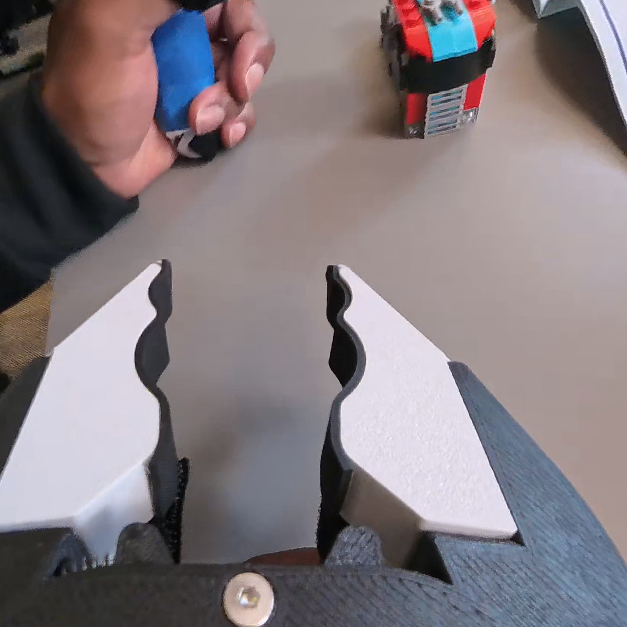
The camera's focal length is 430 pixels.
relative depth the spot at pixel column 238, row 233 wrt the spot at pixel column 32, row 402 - 5.3 in.
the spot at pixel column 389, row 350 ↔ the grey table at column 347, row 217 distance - 4.5 in.
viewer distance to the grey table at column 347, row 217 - 8.0 in.
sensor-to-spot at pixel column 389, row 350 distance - 4.0 in.
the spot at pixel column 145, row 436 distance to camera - 2.8 in.
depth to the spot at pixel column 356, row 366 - 3.8 in.
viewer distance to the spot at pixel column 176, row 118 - 8.0 in.
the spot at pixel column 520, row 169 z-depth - 7.9 in.
